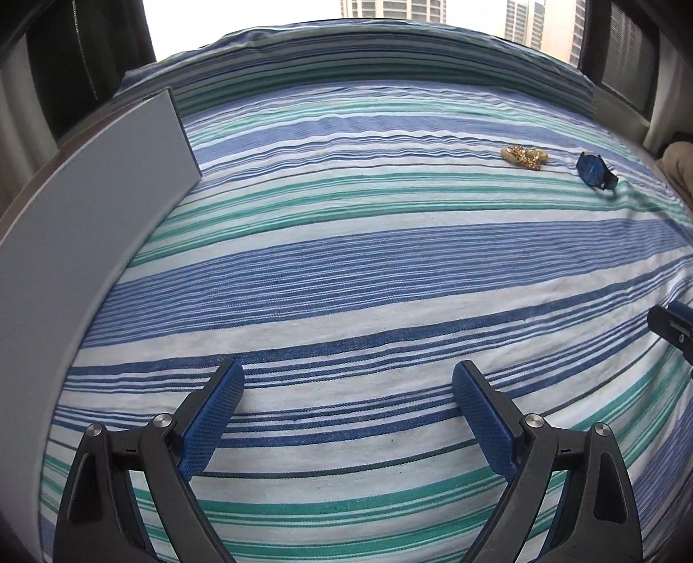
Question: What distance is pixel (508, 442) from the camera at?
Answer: Approximately 2.4in.

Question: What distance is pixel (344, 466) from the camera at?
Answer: Approximately 3.7in.

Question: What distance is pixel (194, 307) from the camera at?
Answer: Approximately 5.6in.

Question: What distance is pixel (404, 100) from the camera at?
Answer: Approximately 12.8in.

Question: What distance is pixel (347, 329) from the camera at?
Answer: Approximately 5.2in.

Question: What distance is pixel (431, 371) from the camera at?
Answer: Approximately 4.6in.

